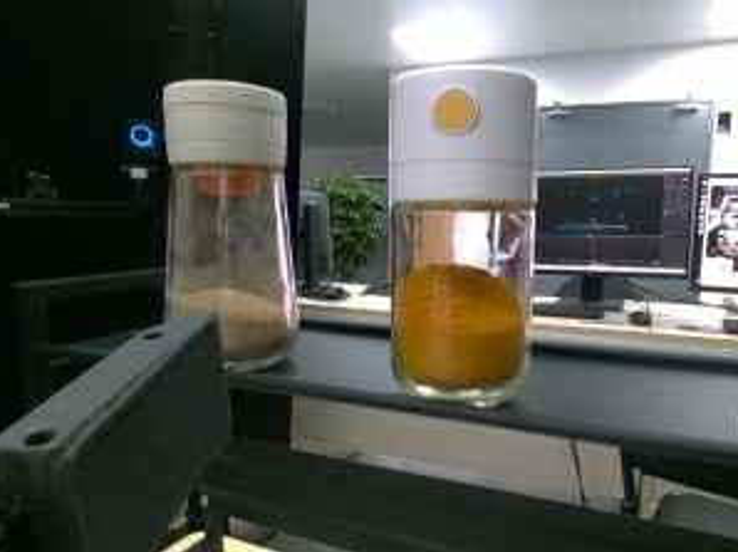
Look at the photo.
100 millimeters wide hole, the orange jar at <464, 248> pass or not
Yes.

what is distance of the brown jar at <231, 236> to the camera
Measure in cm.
25.6

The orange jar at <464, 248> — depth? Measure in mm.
204

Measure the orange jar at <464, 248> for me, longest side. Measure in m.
0.125

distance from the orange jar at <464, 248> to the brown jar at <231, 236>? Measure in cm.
12.0

